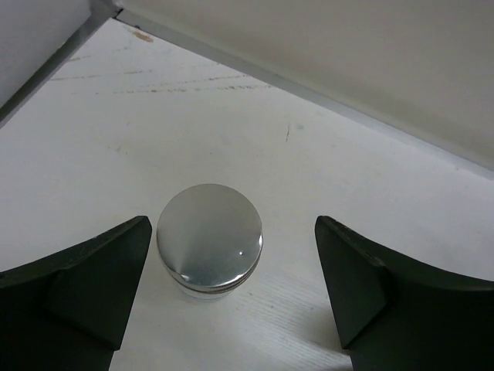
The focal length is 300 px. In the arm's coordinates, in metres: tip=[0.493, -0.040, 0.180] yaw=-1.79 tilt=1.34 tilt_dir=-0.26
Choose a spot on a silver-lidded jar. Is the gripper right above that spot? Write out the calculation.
Silver-lidded jar: pixel (208, 238)
Spot straight below the gripper: (228, 231)
Error right in the image ≈ -0.010 m
Error up in the image ≈ -0.004 m
Image right, in the arm's axes = (cos(yaw), sin(yaw)) = (cos(-1.79), sin(-1.79)) = (-0.217, -0.976)
Image up, in the arm's axes = (-sin(yaw), cos(yaw)) = (0.976, -0.217)
Move = error right × image right + error up × image up = -0.010 × (-0.217, -0.976) + (-0.004) × (0.976, -0.217) = (-0.002, 0.011) m
Goal = tip + move = (0.493, -0.040) + (-0.002, 0.011) = (0.491, -0.029) m
Distance to move = √((-0.002)² + 0.011²) = 0.011 m
Lined up (within 0.02 m)? 0.011 < 0.02, so yes
